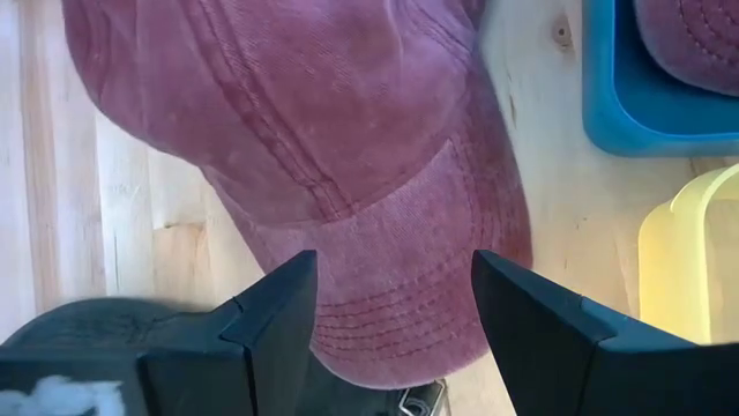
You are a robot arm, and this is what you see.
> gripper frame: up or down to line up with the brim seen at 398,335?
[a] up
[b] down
[b]
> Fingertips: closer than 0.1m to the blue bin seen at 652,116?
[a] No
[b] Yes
[a]
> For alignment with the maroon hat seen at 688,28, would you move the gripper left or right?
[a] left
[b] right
[b]
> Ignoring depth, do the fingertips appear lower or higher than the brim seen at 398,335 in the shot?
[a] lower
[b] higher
[b]
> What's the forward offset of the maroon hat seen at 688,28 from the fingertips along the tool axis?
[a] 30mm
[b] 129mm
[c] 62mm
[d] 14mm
[c]
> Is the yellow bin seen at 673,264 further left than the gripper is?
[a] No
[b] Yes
[a]
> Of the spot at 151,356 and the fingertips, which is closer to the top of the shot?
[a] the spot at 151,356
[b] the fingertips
[b]
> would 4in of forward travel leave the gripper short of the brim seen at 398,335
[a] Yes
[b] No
[b]
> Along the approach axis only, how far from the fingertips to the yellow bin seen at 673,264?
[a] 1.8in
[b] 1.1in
[a]
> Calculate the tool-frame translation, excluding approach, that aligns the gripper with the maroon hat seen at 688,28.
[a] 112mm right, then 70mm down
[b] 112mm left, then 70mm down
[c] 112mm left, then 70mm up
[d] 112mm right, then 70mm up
[d]
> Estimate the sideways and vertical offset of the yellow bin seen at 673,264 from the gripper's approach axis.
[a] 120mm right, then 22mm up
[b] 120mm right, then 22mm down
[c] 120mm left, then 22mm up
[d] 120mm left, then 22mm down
[b]
